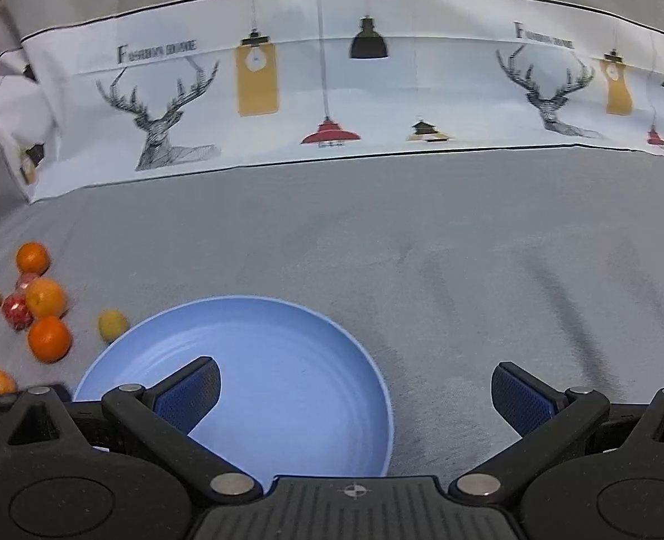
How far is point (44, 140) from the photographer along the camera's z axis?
522mm

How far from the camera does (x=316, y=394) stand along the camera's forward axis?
257mm

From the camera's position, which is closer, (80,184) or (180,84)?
(80,184)

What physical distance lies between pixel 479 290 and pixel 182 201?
340 millimetres

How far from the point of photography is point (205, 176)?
0.508m

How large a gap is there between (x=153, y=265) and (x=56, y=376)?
145mm

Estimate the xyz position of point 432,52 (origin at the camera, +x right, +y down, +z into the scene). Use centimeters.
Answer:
(15.1, -33.4, 56.5)

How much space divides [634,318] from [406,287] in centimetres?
20.1

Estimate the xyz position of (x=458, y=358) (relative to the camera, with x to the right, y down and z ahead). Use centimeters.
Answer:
(8.6, 6.1, 27.4)

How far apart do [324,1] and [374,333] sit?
0.505 meters

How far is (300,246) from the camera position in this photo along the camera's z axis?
387mm

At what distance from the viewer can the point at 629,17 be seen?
20.26 inches

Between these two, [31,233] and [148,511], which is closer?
[148,511]

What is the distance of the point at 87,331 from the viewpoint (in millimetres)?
311

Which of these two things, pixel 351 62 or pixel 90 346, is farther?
pixel 351 62

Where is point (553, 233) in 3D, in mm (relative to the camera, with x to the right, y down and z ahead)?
(223, -36, 379)

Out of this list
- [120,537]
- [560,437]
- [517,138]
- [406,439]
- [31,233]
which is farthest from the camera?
[517,138]

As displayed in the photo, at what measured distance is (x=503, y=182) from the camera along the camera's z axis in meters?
0.462

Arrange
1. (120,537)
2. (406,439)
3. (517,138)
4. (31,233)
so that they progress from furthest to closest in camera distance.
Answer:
(517,138) > (31,233) > (406,439) > (120,537)

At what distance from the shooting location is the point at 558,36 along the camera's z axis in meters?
0.545

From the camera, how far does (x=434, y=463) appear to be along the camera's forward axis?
0.212m

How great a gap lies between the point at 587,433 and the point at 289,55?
0.621 m

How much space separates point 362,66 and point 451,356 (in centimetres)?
47.4
